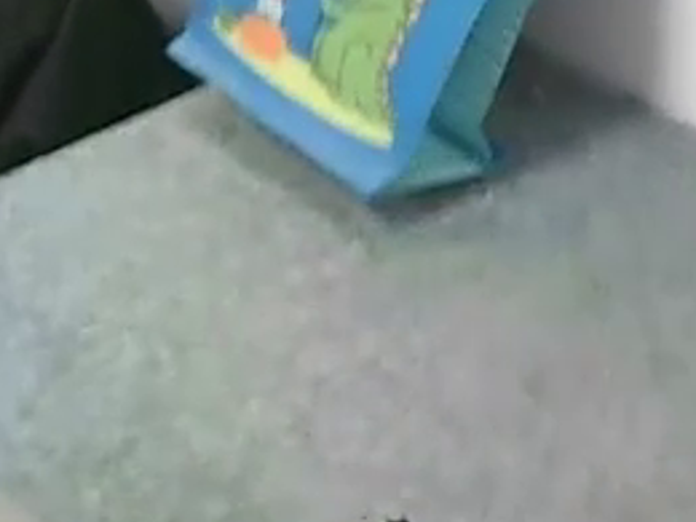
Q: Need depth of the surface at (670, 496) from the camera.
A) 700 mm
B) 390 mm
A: B
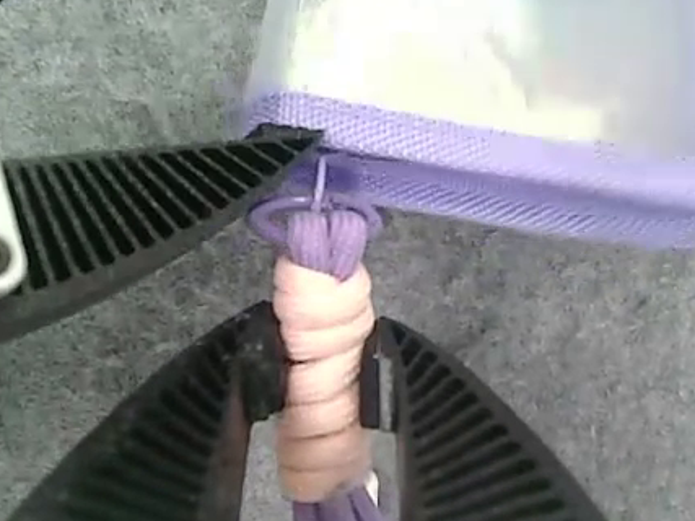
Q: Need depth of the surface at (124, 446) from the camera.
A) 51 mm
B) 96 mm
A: B
